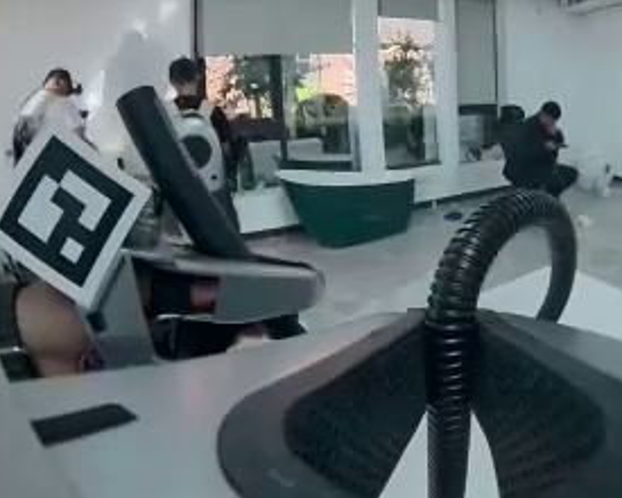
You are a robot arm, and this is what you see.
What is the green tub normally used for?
It is normally used for bathing.
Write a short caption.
A gripper's-eye view of people in a bright room with a green bathtub by the windows.
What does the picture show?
A bright room with large windows, a dark green bathtub and a few people in the background, seen past gripper parts, a black ribbed hose and a square black-and-white marker in the foreground.
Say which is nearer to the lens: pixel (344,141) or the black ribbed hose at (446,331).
The black ribbed hose at (446,331).
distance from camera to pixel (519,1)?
About 2.86 meters.
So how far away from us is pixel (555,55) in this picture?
About 3.14 meters.
